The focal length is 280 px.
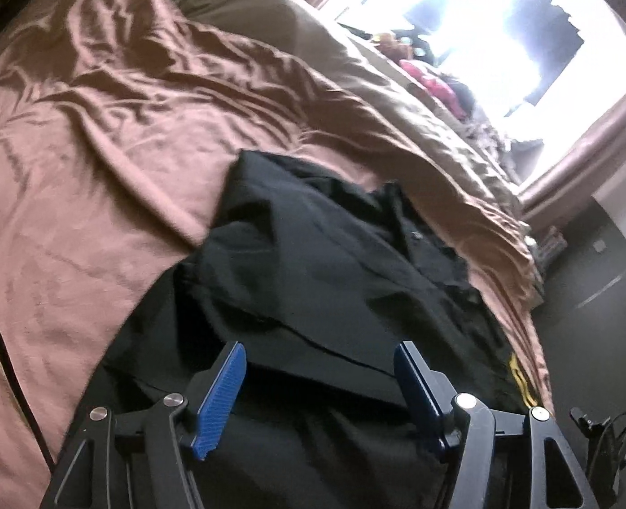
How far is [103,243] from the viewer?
17.5 centimetres

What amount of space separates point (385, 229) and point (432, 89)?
1316mm

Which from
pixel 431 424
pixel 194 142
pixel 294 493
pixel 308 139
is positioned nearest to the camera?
pixel 431 424

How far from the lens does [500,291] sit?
58.5cm

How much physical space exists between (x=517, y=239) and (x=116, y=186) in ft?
3.165

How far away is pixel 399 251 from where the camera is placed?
1.260 ft

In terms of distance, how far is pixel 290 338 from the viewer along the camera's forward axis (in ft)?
0.630

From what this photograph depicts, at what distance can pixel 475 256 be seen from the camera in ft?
1.958

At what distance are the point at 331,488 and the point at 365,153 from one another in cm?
53.5

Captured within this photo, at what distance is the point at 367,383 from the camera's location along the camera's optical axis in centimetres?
20.6

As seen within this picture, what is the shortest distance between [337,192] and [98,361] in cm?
33.3

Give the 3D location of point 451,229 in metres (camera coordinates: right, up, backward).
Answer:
(0.323, 0.062, -0.589)

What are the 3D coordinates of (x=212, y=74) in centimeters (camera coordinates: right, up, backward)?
(-18.6, 33.9, -41.0)

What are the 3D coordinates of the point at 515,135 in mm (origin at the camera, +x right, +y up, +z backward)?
(1459, 891, -1464)

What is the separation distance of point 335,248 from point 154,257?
0.180 meters

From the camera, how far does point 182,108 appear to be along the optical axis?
33.1 centimetres

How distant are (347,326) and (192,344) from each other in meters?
0.134

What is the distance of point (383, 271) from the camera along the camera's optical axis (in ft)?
1.048

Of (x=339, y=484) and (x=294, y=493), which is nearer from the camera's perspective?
(x=294, y=493)

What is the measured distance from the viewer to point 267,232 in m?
0.234

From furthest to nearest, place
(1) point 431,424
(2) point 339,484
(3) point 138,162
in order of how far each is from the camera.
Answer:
(3) point 138,162 > (2) point 339,484 > (1) point 431,424

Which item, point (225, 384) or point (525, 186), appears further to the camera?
point (525, 186)
